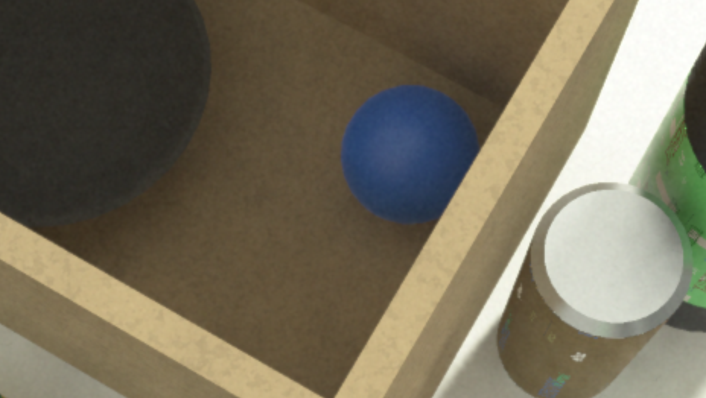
Query: camera to the can located at (592, 290) longer than camera to the bowl located at (49, 73)?
Result: No.
Query: How far would I have to move to get from the spot at (41, 397) to the bowl located at (49, 73) in a straight line?
Result: 14.2 cm.
Query: How long would a straight line from the ball located at (408, 152) to the can located at (592, 290) be?
Result: 12.1 cm.
Query: what depth is the spot at (298, 175) at
Result: 60.2 cm.
